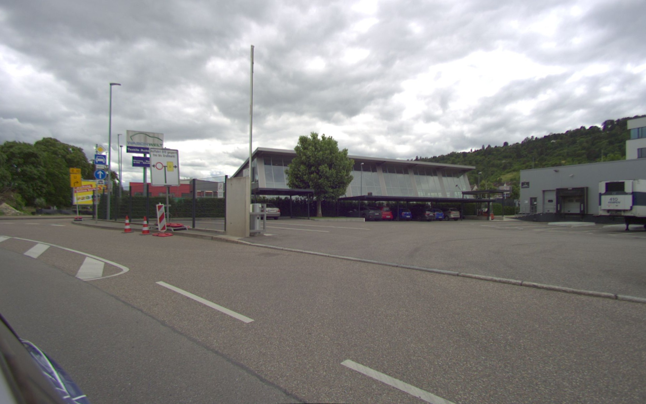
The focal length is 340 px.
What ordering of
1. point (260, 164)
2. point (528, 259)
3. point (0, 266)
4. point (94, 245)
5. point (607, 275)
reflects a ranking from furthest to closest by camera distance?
point (260, 164) > point (94, 245) > point (0, 266) > point (528, 259) > point (607, 275)

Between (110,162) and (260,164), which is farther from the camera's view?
(260,164)

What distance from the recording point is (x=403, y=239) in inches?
473

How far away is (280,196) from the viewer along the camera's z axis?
112 ft

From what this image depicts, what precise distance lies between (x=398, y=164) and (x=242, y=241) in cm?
5453

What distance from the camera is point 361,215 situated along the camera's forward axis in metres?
34.1

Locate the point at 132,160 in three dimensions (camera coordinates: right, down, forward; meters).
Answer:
(-22.38, -4.70, 40.39)

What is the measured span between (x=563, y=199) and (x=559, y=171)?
352 centimetres

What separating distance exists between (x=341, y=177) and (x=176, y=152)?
66.4 ft

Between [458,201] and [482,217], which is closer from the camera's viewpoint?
[458,201]

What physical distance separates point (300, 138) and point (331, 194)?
6575mm

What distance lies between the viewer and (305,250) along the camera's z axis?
9498 mm

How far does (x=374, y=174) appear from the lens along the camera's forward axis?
60.5 metres

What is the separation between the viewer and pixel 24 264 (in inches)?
334

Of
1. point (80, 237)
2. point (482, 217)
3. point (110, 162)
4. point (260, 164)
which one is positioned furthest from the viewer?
point (260, 164)

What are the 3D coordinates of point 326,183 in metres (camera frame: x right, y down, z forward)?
(0.81, -1.59, 32.58)

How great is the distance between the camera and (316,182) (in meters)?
33.0

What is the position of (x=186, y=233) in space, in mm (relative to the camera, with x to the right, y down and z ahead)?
(-5317, 1272, 13594)

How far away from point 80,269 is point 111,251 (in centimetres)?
252

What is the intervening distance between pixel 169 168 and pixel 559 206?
156 feet

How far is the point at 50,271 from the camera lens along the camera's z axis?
7.53m

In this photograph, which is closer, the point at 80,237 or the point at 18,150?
the point at 80,237

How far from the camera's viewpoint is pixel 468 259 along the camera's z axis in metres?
7.65
